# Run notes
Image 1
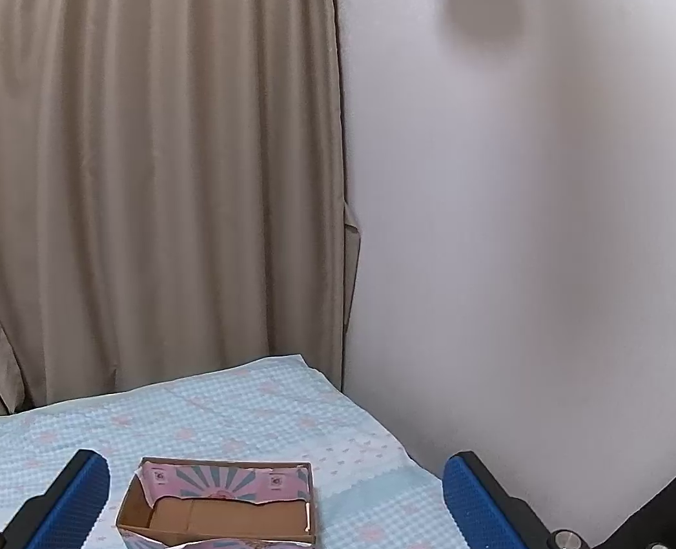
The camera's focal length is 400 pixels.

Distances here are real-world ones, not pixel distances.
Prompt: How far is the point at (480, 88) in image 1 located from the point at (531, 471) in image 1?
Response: 766 millimeters

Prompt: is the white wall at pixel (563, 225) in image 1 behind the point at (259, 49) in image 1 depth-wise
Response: no

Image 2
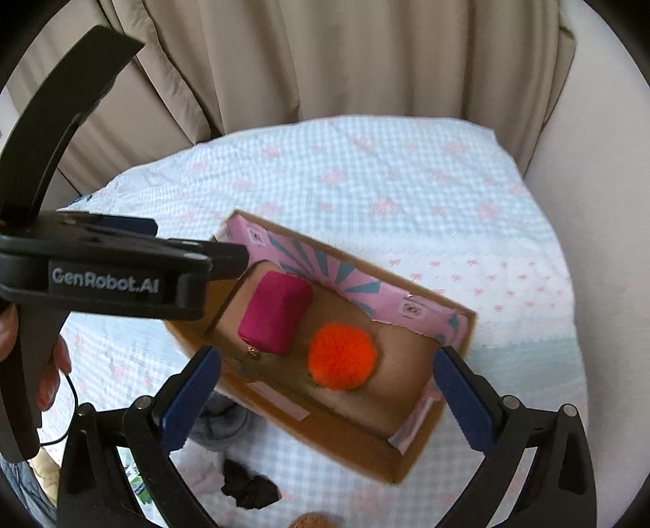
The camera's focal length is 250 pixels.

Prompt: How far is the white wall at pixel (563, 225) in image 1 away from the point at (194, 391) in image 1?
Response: 888 millimeters

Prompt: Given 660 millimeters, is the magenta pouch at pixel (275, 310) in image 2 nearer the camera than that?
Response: yes

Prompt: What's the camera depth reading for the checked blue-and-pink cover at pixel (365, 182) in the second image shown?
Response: 412 millimeters

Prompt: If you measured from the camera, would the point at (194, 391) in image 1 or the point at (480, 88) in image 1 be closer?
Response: the point at (480, 88) in image 1

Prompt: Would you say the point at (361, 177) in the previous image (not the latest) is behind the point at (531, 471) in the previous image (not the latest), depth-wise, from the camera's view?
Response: yes

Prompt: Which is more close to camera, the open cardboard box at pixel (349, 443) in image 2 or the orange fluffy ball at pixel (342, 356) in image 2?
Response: the open cardboard box

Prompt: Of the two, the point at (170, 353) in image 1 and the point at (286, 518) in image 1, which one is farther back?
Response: the point at (170, 353) in image 1

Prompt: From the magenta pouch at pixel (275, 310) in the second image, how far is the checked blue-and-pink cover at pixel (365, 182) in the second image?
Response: 276 millimeters

